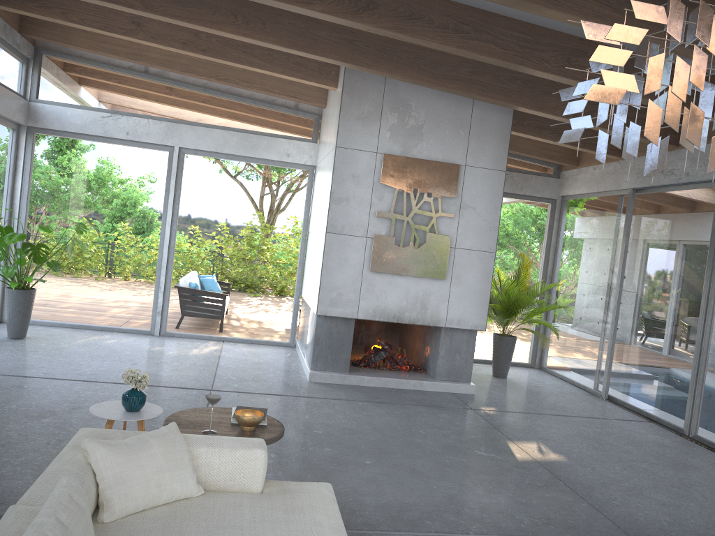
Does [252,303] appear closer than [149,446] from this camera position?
No

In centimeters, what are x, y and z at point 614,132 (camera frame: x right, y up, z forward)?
(80, 42, 192)

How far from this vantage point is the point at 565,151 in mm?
9103

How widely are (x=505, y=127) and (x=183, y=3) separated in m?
3.76

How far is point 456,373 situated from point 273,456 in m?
3.45

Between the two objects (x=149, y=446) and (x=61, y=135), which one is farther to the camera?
(x=61, y=135)

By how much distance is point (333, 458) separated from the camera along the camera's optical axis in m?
4.67

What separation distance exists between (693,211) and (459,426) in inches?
143

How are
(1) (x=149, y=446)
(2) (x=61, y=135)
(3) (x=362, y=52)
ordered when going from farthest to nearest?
(2) (x=61, y=135)
(3) (x=362, y=52)
(1) (x=149, y=446)

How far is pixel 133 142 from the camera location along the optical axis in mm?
8579

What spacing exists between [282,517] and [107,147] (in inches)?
278

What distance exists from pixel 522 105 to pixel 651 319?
3.03 metres

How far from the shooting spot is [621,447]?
5899 mm

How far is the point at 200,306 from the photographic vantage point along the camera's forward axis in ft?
29.2

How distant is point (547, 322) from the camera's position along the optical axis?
870 cm

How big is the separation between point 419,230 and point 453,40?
2.40 m

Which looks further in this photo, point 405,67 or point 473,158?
point 473,158

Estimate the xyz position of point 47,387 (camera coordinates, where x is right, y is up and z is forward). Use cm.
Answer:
(-281, -109, 562)

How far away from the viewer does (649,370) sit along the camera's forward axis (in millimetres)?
7330

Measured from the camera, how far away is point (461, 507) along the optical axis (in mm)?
4034

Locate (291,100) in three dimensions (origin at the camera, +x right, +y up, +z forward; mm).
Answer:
(-905, 2303, 8491)

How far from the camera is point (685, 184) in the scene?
7055 millimetres

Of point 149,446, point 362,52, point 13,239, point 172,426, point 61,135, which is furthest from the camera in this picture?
point 61,135
